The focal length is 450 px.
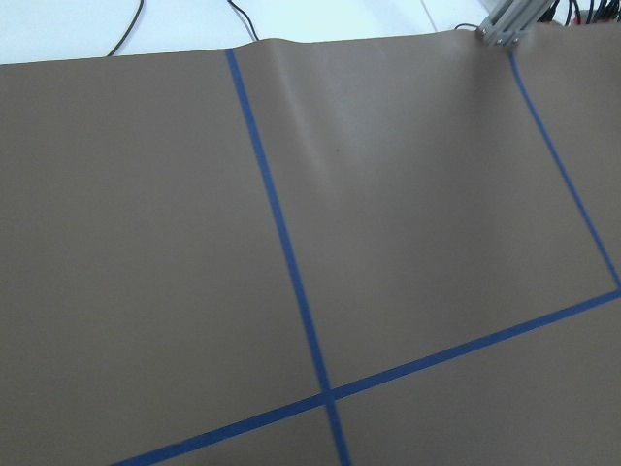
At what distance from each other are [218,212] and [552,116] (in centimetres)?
49.0

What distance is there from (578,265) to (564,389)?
0.15 metres

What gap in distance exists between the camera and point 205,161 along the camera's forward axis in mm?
466

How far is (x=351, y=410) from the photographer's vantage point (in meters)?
0.42

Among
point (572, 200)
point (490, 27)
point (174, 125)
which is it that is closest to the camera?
point (174, 125)

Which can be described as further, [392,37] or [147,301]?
[392,37]

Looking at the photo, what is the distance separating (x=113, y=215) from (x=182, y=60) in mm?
197

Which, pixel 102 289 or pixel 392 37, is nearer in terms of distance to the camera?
pixel 102 289

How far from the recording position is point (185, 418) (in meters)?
0.38

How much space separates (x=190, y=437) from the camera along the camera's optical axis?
1.230 feet

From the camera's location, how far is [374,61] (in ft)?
1.89

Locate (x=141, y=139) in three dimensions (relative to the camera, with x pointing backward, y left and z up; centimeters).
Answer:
(-45.5, 17.1, 9.7)

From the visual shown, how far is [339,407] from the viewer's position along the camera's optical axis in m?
0.41

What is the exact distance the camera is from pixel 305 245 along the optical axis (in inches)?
18.23

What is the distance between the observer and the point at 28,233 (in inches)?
15.61

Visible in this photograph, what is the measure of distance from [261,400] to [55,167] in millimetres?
289

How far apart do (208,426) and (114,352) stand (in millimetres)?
101

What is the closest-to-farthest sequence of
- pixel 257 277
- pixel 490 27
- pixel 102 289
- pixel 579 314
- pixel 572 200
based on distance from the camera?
1. pixel 102 289
2. pixel 257 277
3. pixel 579 314
4. pixel 572 200
5. pixel 490 27

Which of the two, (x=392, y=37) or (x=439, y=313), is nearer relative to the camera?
(x=439, y=313)

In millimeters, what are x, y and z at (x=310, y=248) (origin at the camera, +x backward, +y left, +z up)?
(-463, 1, -14)

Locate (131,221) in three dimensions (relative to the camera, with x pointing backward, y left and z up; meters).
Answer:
(-0.424, 0.168, 0.012)

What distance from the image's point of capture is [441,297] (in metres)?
0.48

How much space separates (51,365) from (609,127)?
2.483 ft
